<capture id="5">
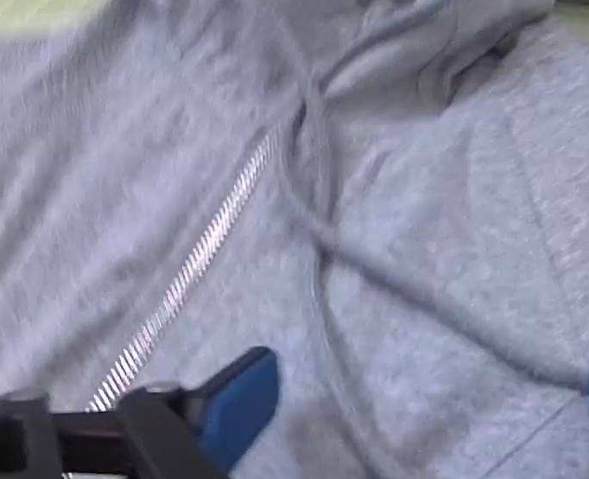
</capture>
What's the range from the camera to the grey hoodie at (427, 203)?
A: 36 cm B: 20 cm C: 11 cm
B
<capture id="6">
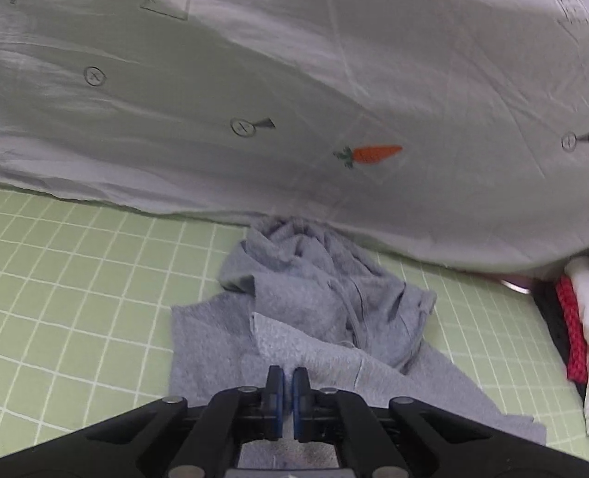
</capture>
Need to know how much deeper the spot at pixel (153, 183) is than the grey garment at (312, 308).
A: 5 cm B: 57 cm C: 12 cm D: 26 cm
C
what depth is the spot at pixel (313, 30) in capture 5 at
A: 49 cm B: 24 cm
B
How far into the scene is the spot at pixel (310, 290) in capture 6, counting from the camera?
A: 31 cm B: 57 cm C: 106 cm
A
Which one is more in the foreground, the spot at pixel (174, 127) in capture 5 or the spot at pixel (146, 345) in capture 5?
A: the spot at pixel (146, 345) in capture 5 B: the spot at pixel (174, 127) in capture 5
A
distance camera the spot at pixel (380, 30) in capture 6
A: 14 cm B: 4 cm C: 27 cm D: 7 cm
C
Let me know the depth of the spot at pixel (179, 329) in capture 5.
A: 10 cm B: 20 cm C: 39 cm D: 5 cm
B
